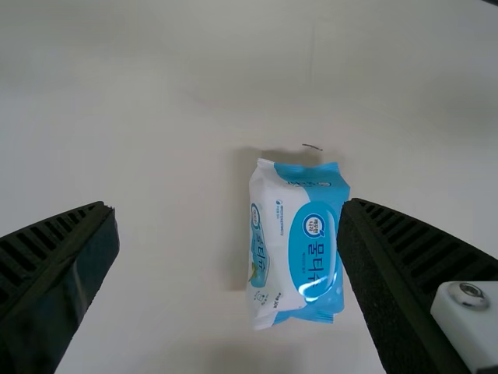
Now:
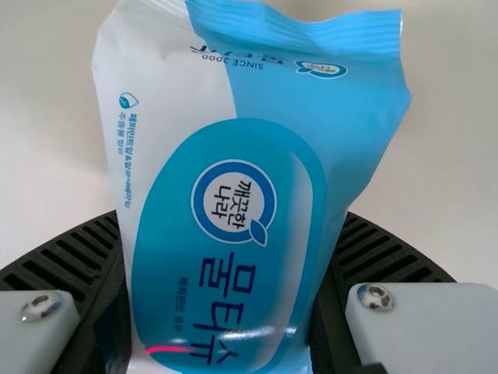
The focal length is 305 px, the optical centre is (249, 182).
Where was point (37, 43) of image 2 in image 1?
[167, 137]
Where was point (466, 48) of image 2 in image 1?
[371, 114]
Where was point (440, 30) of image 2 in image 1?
[360, 108]
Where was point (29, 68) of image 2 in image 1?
[163, 153]
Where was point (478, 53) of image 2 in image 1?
[375, 116]
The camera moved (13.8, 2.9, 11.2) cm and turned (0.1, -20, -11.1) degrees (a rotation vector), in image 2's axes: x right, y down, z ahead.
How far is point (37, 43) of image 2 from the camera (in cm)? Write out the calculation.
Match in image 1: (167, 137)
Lens distortion: small
With the camera's turn undone = (167, 137) rotated by (-0.1, 20, 11.1) degrees = (285, 134)
Disparity in x = 285 - 37 = 248 px
Pixels from centre = 285 - 249 = 36 px
Depth = (focal length * move right - pixels from centre * move ahead) / disparity = (305 * 13.8 - 36 * 11.2) / 248 = (4209 - 403.2) / 248 = 3805.8 / 248 = 15.3 cm
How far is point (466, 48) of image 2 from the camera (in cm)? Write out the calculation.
Match in image 1: (371, 114)
Lens distortion: small
With the camera's turn undone = (371, 114) rotated by (-0.1, 20, 11.1) degrees = (536, 140)
Disparity in y = 140 - 48 = 92 px
Pixels from centre = 140 - 182 = -42 px
Depth = (focal length * move down - pixels from centre * move ahead) / disparity = (305 * 2.9 - (-42) * 11.2) / 92 = (884.5 - (-470.4)) / 92 = 1354.9 / 92 = 14.7 cm
